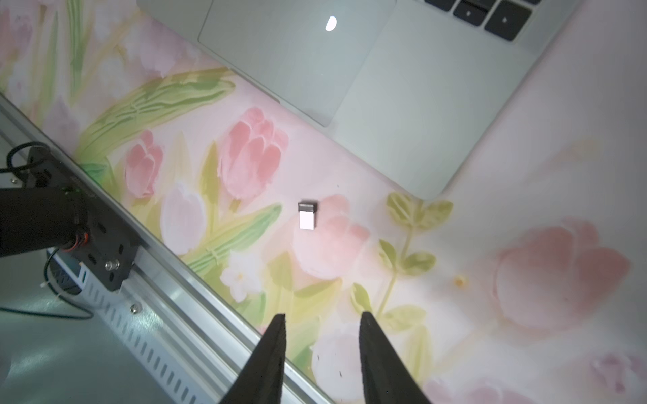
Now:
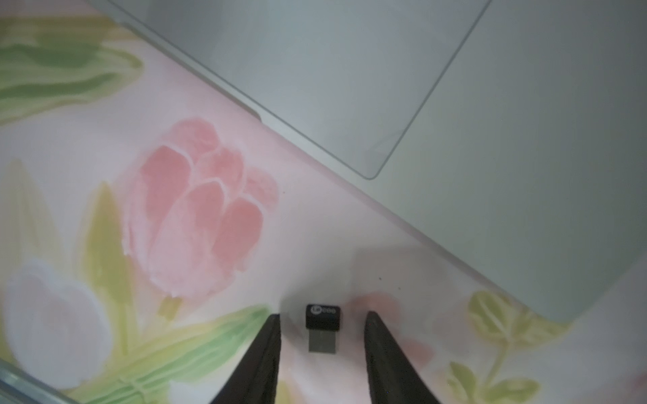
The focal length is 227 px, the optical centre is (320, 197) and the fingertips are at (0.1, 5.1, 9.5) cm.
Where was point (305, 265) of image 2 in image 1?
[300, 179]
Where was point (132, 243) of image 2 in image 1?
[221, 170]
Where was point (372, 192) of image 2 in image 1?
[329, 134]
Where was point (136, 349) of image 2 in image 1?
[216, 230]
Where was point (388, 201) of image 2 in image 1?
[335, 137]
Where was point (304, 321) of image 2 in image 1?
[297, 212]
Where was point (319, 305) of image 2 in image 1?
[306, 202]
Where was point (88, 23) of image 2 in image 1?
[216, 70]
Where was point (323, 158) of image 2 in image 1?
[306, 118]
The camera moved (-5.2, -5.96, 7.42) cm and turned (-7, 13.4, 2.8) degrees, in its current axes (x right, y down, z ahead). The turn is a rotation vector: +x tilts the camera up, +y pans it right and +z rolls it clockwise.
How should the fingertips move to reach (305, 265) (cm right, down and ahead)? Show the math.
Same point in image 1: (300, 179)
Lens distortion: small
Without the rotation = (300, 179) rotated by (7, -13.4, -2.8) degrees = (242, 151)
Shift in y = 151 - 265 = -114 px
Pixels from centre = 151 - 197 = -46 px
Depth = (focal length · move down - pixels from centre · move ahead) / shift = (227 · (-5.96) - (-46) · 7.42) / (-114) = (-1352.92 - (-341.32)) / (-114) = -1011.6 / (-114) = 8.9 cm
Right of the camera ≈ -0.6 cm
Down from the camera ≈ 2.5 cm
From the fingertips = (right, down, depth) - fingertips = (-0.6, 2.5, 8.9) - (0.1, 5.1, 9.5) = (-0.7, -2.6, -0.6) cm
Is that point where the fingertips would close? no
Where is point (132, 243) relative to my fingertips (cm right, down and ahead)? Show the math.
Same point in image 1: (221, 170)
Lens distortion: small
Without the rotation = (221, 170) rotated by (7, -13.4, -2.8) degrees = (143, 142)
Shift in y = 142 - 243 = -101 px
Pixels from centre = 142 - 197 = -55 px
Depth = (focal length · move down - pixels from centre · move ahead) / shift = (227 · (-5.96) - (-55) · 7.42) / (-101) = (-1352.92 - (-408.1)) / (-101) = -944.82 / (-101) = 9.4 cm
Right of the camera = (x - centre x) · depth / focal length = (132 - 320) · 9.4 / 227 = -7.8 cm
Down from the camera = (y - centre y) · depth / focal length = (243 - 197) · 9.4 / 227 = 1.9 cm
From the fingertips = (right, down, depth) - fingertips = (-7.8, 1.9, 9.4) - (0.1, 5.1, 9.5) = (-7.9, -3.2, -0.1) cm
Is that point where the fingertips would close? no
